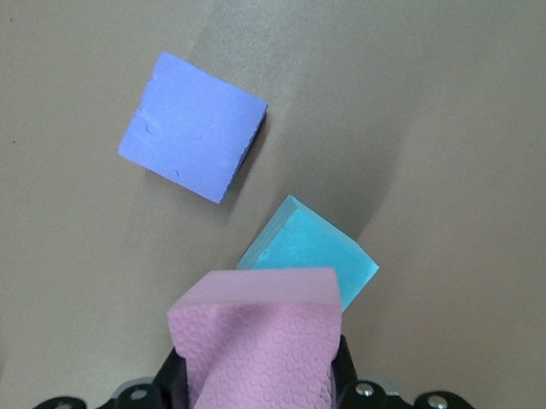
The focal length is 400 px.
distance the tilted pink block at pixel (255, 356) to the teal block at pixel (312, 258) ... 0.093 metres
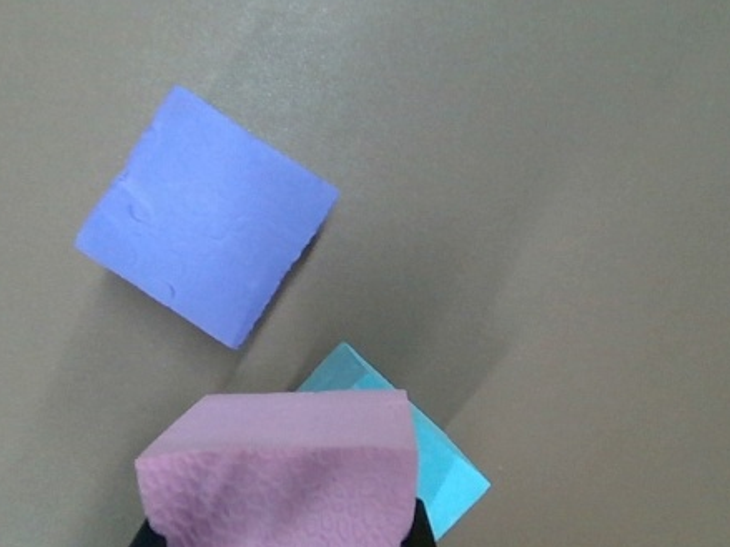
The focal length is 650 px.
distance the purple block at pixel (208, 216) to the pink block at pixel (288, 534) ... 0.099 metres
